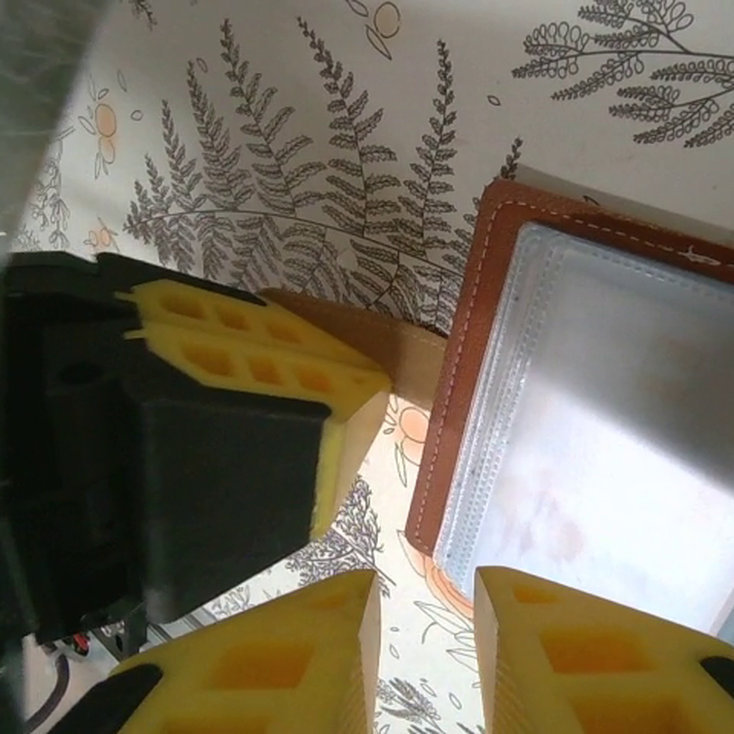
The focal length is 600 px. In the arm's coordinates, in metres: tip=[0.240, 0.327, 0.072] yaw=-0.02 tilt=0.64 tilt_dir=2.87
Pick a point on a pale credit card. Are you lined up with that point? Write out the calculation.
Pale credit card: pixel (646, 444)
Spot straight below the gripper: (553, 475)
Error right in the picture ≈ 0.019 m
Error up in the picture ≈ 0.012 m
Picture right, in the arm's axes = (cos(yaw), sin(yaw)) = (cos(-0.02), sin(-0.02)) = (1.000, -0.020)
Picture up, in the arm's axes = (-sin(yaw), cos(yaw)) = (0.020, 1.000)
Move = error right · picture right + error up · picture up = 0.019 · (1.000, -0.020) + 0.012 · (0.020, 1.000) = (0.019, 0.012) m
Target = tip + move = (0.240, 0.327) + (0.019, 0.012) = (0.259, 0.339) m
Length of the move = √(0.019² + 0.012²) = 0.022 m
Lined up (within 0.02 m)? 0.022 ≥ 0.02, so no
